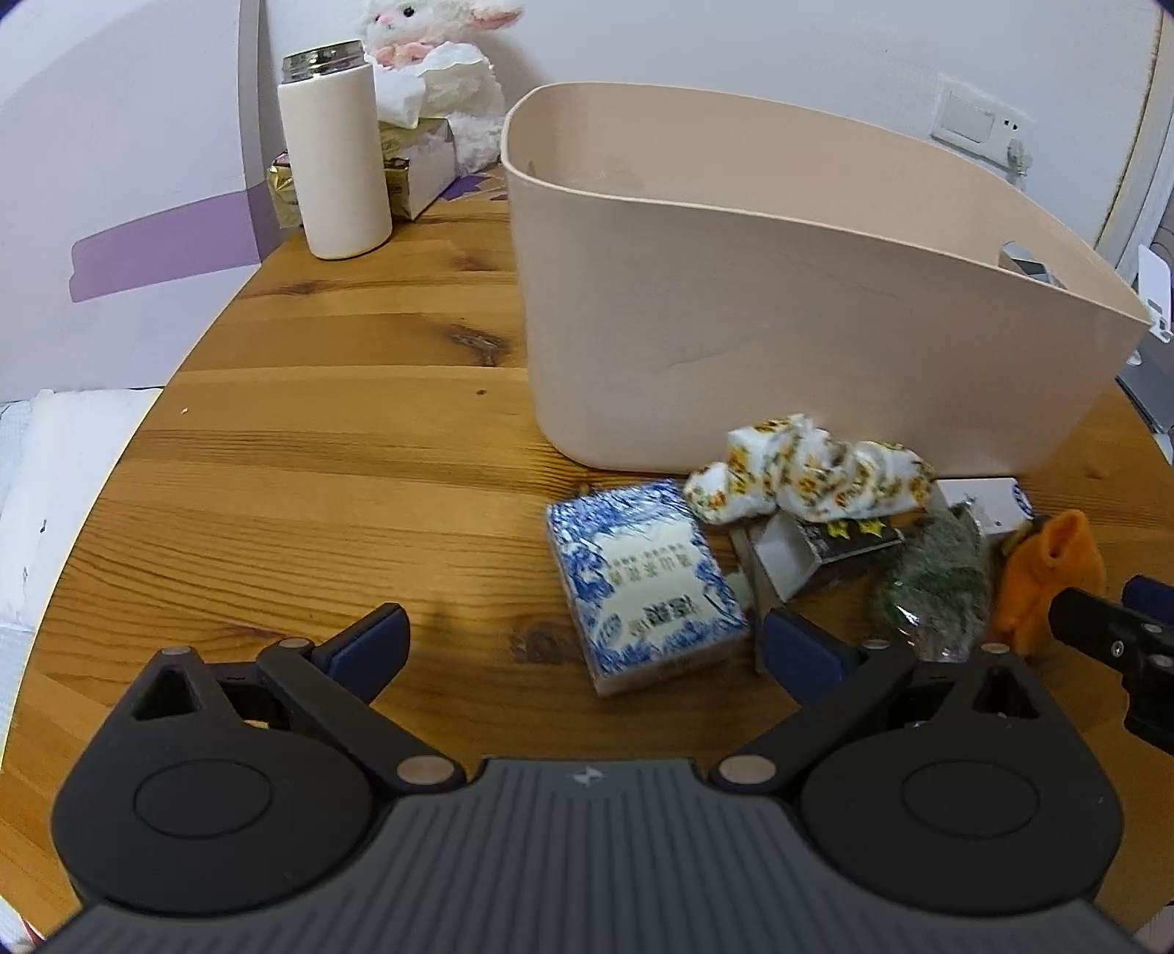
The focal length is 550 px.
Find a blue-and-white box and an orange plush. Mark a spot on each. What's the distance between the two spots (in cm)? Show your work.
Blue-and-white box: at (650, 597), depth ≈ 15.9 cm
Orange plush: at (1041, 555), depth ≈ 15.1 cm
Offset in the image plane ≈ 15.2 cm
Depth offset = 15.9 - 15.1 = 0.8 cm
Total distance = √(offset in the image plane² + depth offset²) = √(15.2² + 0.8²) = 15.2 cm
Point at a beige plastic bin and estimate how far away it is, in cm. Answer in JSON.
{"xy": [723, 263], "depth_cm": 13.0}
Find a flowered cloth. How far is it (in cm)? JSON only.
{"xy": [789, 465], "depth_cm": 15.0}
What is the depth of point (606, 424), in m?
0.19
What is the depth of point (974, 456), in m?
0.20
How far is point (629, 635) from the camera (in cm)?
15.2
